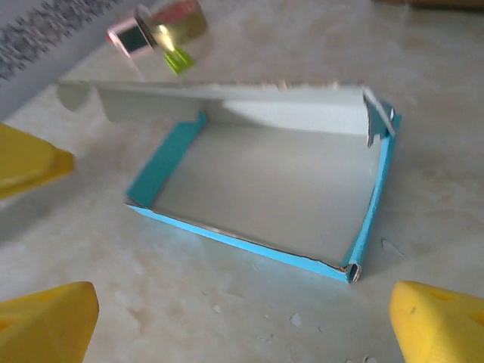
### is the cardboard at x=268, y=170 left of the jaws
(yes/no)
No.

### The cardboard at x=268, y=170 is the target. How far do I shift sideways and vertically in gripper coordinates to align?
2.4 cm right; 3.3 cm down.

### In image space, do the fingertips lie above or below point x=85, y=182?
Below.

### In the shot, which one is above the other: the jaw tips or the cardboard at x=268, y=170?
The cardboard at x=268, y=170.

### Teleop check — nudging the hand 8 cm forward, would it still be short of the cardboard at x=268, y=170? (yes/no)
Yes.

